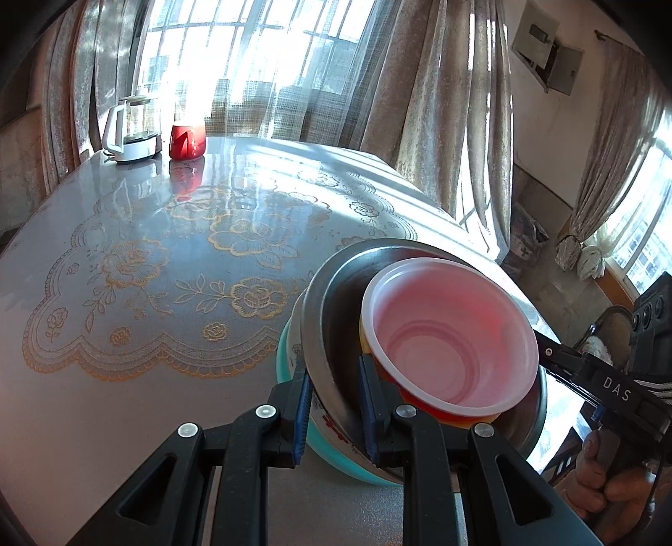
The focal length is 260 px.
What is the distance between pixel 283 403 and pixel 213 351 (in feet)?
0.449

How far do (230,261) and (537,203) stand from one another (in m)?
2.337

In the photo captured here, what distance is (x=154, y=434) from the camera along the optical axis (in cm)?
12.9

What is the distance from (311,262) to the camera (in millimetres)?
308

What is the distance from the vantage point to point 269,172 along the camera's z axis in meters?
0.486

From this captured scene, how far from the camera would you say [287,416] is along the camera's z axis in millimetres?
77

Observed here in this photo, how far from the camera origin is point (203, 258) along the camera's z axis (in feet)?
0.867

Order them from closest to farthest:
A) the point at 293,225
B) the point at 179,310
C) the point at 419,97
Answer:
the point at 179,310 < the point at 293,225 < the point at 419,97

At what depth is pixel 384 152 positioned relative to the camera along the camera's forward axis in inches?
38.10

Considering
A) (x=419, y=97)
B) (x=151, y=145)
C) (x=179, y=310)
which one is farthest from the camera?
(x=419, y=97)

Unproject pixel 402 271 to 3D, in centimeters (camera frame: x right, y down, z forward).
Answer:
(4.3, -1.4, 16.0)

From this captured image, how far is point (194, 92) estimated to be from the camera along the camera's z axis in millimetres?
659

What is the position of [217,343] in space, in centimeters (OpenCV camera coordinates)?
(-9.8, 4.2, 19.9)

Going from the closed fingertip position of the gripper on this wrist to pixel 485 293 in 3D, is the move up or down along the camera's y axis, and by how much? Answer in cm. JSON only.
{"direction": "up", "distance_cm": 3.4}

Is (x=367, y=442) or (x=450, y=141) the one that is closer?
(x=367, y=442)

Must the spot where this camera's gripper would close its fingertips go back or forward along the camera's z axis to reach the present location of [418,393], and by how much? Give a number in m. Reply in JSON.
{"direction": "back", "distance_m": 0.033}

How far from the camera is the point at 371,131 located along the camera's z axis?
89.9 cm

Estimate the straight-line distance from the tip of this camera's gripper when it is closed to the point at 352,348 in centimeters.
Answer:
1.4

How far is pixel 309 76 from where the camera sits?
0.782 meters

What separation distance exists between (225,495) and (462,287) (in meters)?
0.184

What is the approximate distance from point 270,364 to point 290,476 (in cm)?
9.2

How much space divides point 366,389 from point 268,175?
1.617 ft

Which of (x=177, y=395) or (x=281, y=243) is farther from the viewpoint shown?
(x=281, y=243)

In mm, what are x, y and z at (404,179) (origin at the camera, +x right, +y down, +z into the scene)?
(212, -343, 710)

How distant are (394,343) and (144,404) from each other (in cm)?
18.9

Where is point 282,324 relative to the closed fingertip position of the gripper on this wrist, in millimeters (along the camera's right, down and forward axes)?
(-47, -6, 102)
